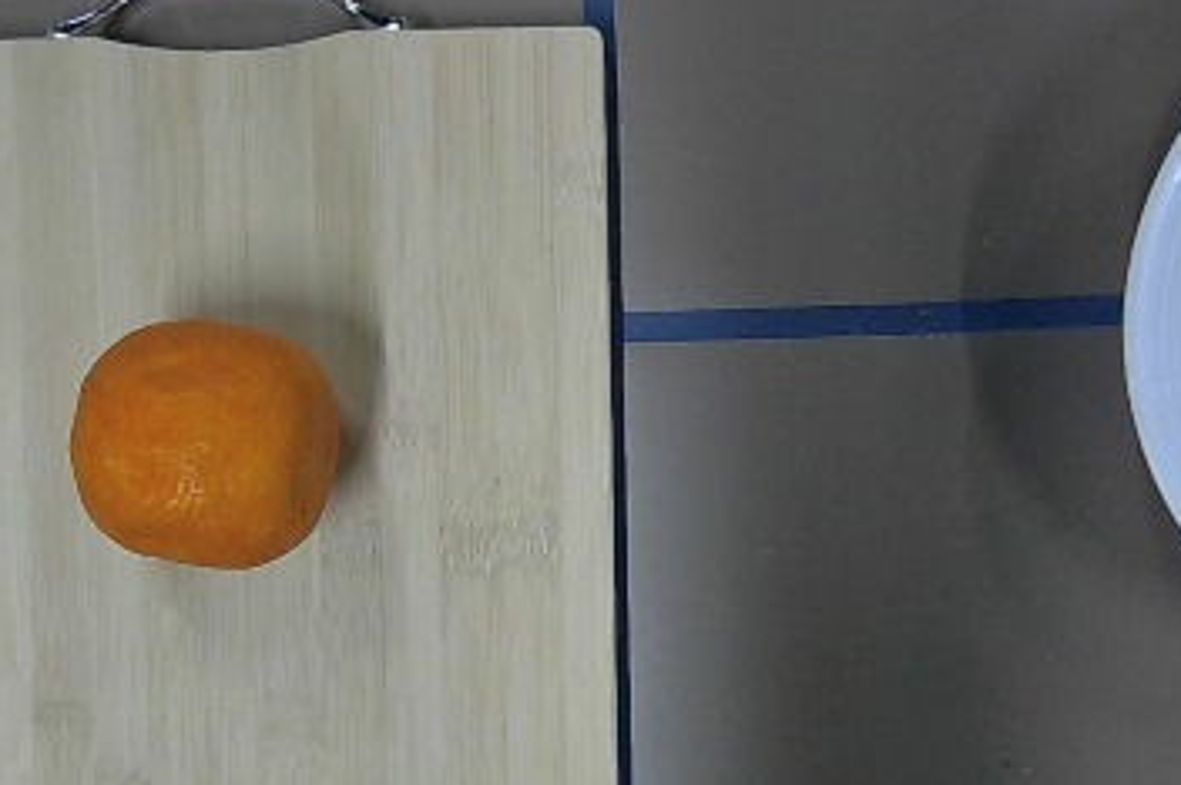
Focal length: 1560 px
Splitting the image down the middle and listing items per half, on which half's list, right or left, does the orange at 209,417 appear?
left
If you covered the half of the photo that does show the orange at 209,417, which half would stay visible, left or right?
right
